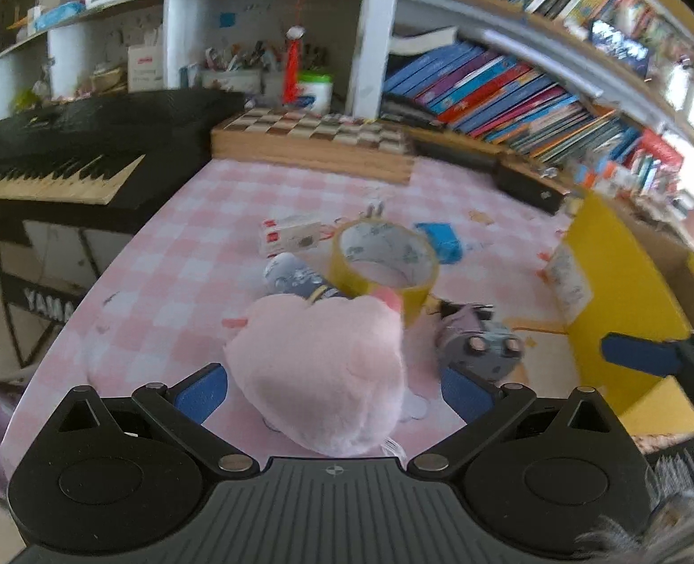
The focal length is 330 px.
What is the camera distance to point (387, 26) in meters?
0.412

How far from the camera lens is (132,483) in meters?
0.045

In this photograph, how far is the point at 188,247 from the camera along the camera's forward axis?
0.288 meters

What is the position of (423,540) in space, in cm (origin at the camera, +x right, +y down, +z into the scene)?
(1.3, 4.0, 4.0)

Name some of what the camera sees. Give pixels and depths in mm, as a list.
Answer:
- pink plush toy (318,369): 138 mm
- tube (296,277): 235 mm
- red-and-white box (289,236): 289 mm
- yellow tape roll (383,267): 308 mm
- grey toy car (479,347): 196 mm
- blue packet (441,241): 318 mm

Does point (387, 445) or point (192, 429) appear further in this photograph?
point (387, 445)

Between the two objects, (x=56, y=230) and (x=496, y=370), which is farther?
(x=56, y=230)

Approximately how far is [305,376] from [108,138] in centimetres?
52.6

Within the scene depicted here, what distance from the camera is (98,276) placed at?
0.925m

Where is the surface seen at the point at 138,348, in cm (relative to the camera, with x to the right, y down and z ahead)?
(-14.8, 4.7, 20.2)

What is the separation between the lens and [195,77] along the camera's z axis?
0.599 meters

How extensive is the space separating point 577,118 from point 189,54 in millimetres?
864

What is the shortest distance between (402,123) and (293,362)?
1.754ft

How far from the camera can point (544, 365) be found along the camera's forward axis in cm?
24.7

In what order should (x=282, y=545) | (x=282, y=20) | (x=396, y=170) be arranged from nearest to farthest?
(x=282, y=545), (x=396, y=170), (x=282, y=20)

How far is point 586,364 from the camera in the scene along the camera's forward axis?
9.37 inches

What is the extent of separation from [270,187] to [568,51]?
2.208 ft

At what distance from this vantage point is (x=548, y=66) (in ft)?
1.484
